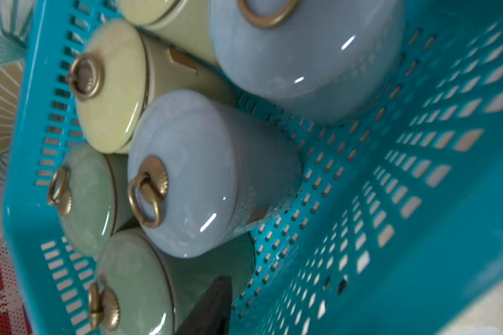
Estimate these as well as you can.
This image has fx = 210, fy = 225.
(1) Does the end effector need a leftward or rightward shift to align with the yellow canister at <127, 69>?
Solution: left
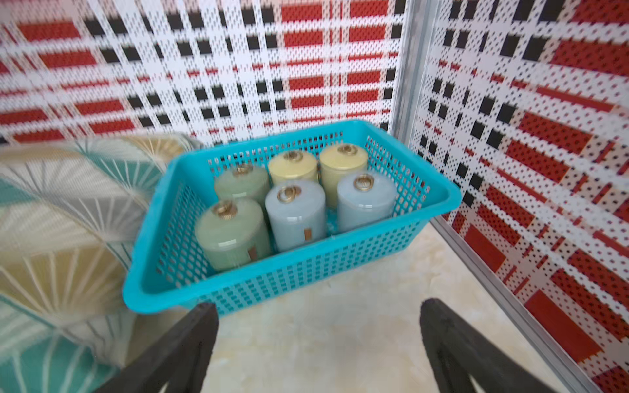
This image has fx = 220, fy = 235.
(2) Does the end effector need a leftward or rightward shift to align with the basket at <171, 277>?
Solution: left
